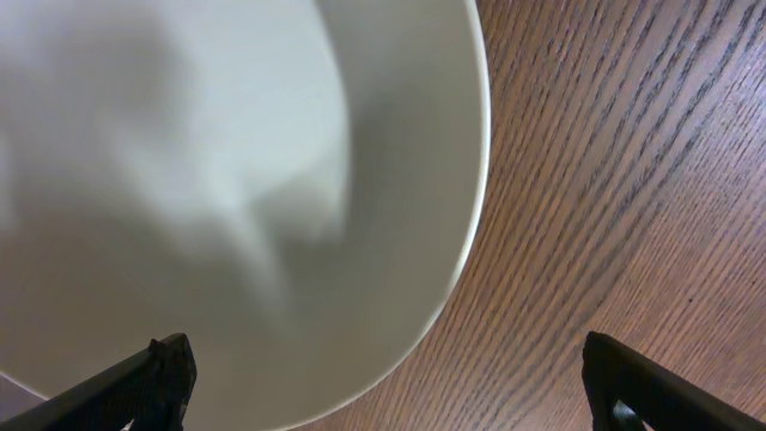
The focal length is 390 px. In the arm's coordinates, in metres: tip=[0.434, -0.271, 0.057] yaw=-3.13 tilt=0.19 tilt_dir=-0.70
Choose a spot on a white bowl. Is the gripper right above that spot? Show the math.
White bowl: pixel (245, 145)
Going straight down, the gripper lands at: (391, 301)
Gap right in the image: about -0.062 m
Gap up in the image: about 0.042 m
Image right, in the arm's axes = (cos(yaw), sin(yaw)) = (cos(-3.13), sin(-3.13)) = (-1.000, -0.012)
Image up, in the arm's axes = (-sin(yaw), cos(yaw)) = (0.012, -1.000)
Move = gap right * image right + gap up * image up = -0.062 * (-1.000, -0.012) + 0.042 * (0.012, -1.000) = (0.063, -0.041) m
New position = tip + move = (0.434, -0.271) + (0.063, -0.041) = (0.497, -0.312) m
Distance to move = sqrt(0.063^2 + (-0.041)^2) = 0.075 m
Lined up (within 0.02 m)? 0.075 >= 0.02, so no
